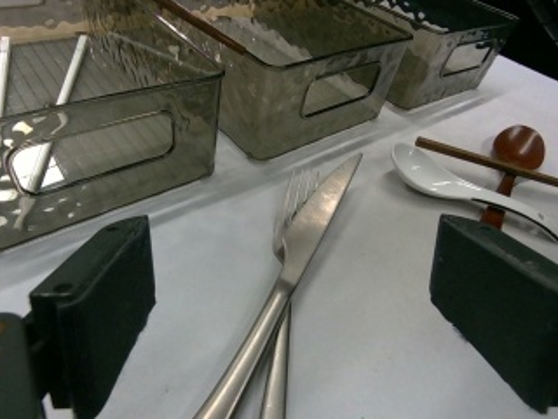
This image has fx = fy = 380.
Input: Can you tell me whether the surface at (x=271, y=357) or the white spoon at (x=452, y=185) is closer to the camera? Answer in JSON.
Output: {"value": "surface at (x=271, y=357)"}
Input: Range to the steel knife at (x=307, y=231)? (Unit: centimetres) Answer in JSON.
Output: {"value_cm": 22.2}
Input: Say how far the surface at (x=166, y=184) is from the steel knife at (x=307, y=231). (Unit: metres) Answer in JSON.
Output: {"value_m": 0.095}
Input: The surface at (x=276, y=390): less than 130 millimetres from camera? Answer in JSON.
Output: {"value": false}
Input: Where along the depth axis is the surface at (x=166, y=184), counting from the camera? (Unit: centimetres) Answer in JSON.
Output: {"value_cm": 24.1}
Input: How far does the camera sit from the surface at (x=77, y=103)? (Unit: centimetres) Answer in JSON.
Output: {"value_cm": 17.0}
